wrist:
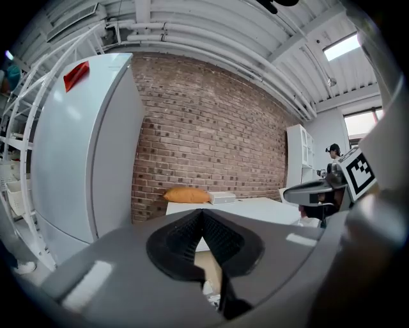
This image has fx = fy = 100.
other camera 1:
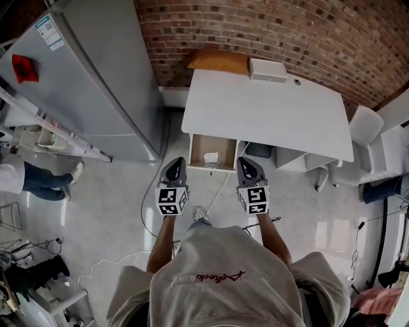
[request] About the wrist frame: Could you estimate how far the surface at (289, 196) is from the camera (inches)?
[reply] The camera is 6.0 in from the surface at (289, 196).
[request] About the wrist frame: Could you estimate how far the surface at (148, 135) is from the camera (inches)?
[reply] It's 32.3 in away.
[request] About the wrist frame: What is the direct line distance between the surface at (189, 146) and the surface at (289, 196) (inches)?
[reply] approx 34.2 in
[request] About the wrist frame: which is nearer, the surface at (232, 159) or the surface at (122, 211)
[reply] It's the surface at (122, 211).
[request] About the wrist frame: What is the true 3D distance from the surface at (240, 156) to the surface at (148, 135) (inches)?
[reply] It's about 39.6 in.
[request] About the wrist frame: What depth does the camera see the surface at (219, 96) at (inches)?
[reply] About 42.0 in from the camera.
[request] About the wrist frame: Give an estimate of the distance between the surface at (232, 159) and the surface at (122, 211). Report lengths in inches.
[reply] I get 44.9 in.
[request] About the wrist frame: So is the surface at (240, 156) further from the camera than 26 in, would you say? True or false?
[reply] True.
